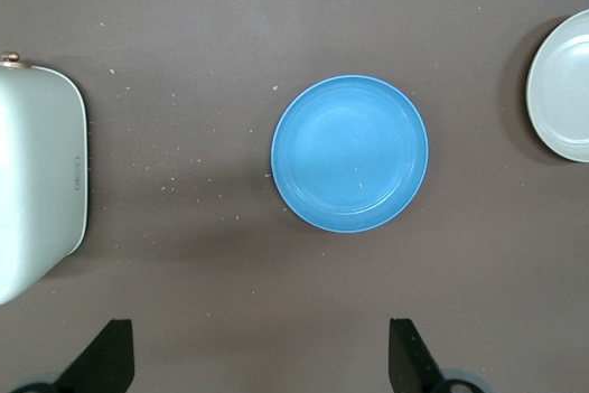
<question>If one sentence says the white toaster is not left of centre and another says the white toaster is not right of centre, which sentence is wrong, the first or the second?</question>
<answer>The first.</answer>
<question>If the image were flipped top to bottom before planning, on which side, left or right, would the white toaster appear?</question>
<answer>Left.</answer>
